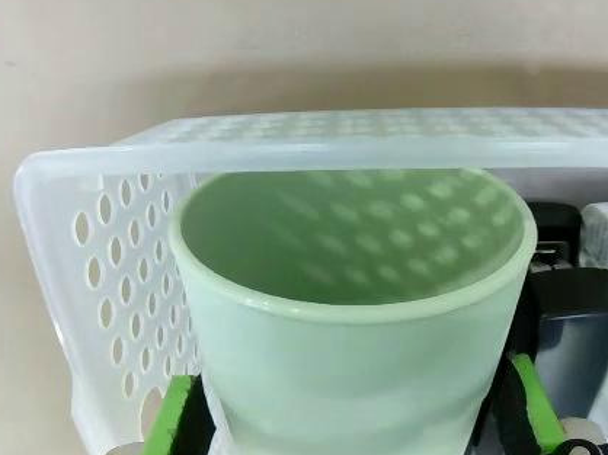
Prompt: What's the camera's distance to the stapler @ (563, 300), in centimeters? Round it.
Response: ~13 cm

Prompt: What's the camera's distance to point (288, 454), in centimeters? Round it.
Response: ~12 cm

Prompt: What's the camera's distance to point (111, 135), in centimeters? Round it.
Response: ~18 cm

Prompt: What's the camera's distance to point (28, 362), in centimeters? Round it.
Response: ~22 cm

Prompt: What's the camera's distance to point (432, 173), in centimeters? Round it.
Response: ~12 cm

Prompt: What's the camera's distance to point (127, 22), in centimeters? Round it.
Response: ~16 cm

